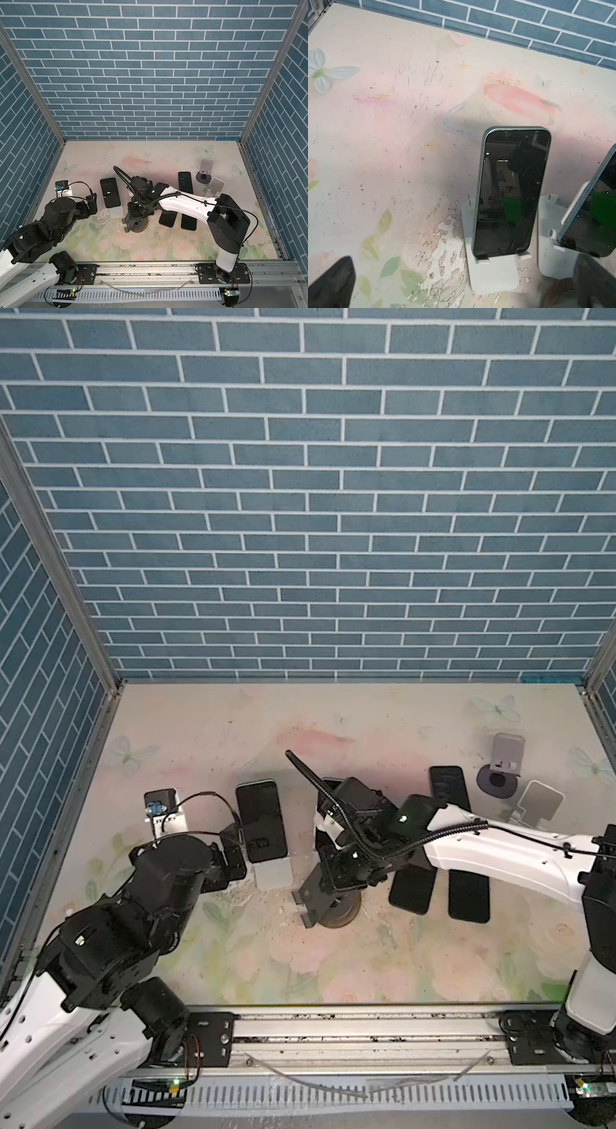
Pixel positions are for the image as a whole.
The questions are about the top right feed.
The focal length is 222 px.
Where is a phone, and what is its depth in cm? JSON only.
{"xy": [511, 193], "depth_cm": 23.5}
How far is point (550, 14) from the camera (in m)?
0.570
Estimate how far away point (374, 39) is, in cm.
50.8
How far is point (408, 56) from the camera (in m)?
0.499
